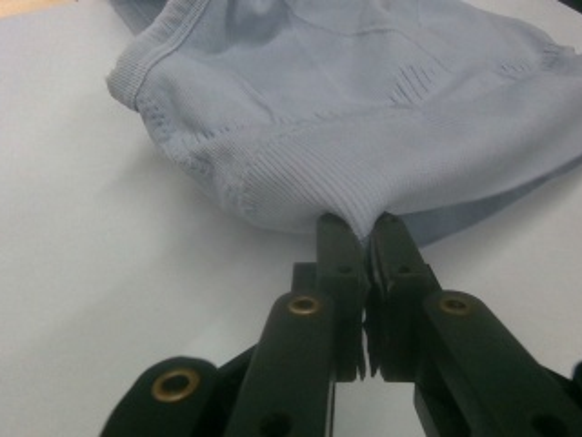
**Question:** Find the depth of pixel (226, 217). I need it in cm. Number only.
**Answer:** 18.3

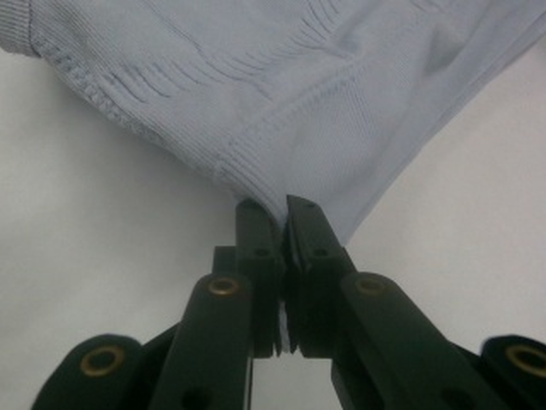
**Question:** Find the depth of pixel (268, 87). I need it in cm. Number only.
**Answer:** 15.2

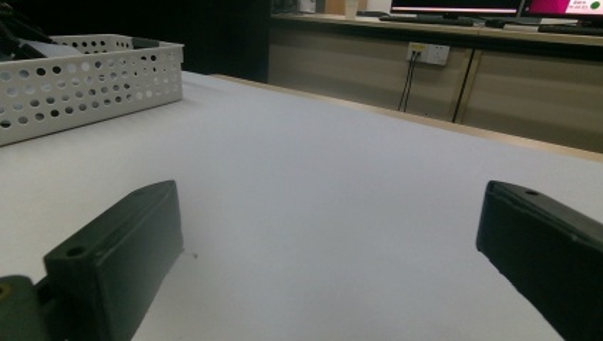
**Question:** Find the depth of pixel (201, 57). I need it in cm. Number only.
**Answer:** 112.9

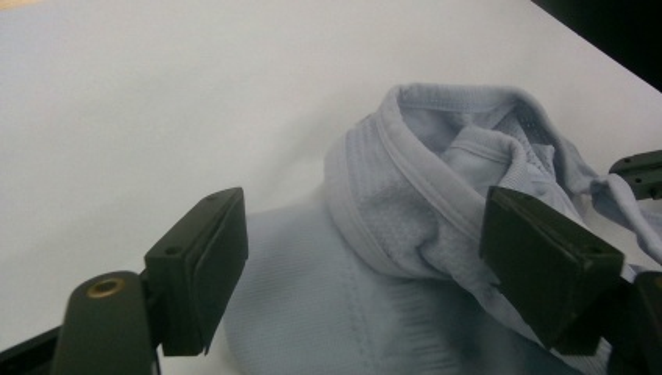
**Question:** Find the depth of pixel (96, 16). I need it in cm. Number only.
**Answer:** 21.1

